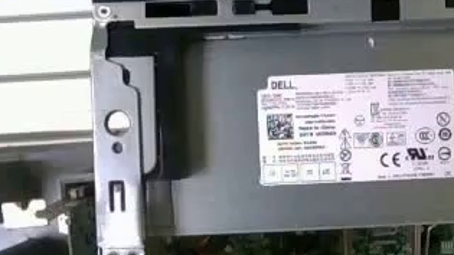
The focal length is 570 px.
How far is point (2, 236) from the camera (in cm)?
37.0
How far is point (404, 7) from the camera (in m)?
0.213
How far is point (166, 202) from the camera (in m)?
0.221
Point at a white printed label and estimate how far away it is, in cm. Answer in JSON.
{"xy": [356, 126], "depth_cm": 22.3}
